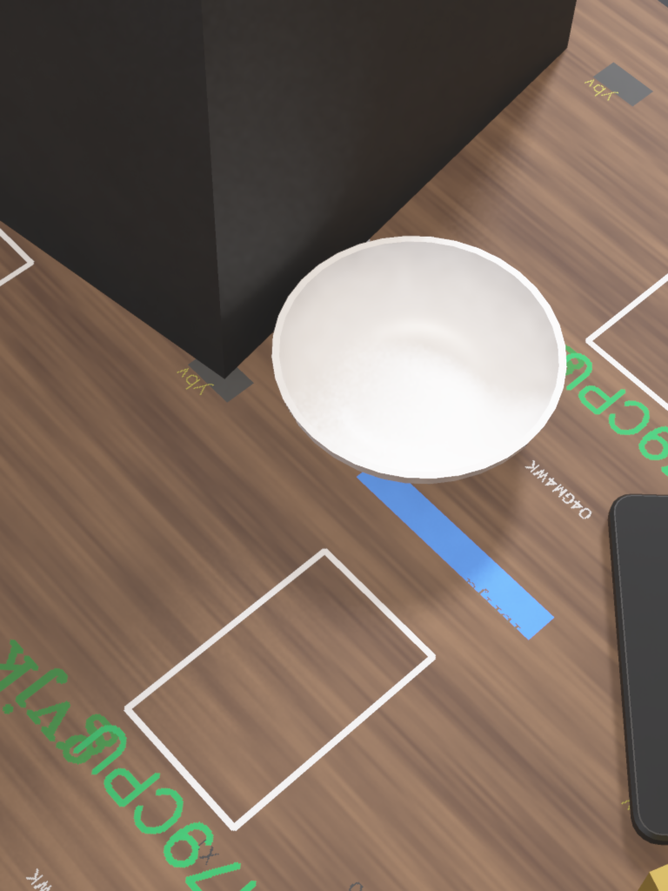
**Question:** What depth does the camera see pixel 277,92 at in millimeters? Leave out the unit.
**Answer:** 589

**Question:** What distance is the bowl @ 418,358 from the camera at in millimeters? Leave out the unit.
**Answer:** 700

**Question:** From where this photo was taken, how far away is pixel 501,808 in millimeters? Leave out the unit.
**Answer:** 599

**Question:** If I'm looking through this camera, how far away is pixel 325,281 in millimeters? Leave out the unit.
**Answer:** 693

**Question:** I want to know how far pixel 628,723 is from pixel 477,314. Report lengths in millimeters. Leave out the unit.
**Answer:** 194

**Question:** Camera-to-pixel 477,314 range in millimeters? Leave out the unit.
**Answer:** 704

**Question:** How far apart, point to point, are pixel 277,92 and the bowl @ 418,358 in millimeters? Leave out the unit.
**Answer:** 155

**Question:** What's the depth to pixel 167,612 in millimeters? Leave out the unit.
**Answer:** 638

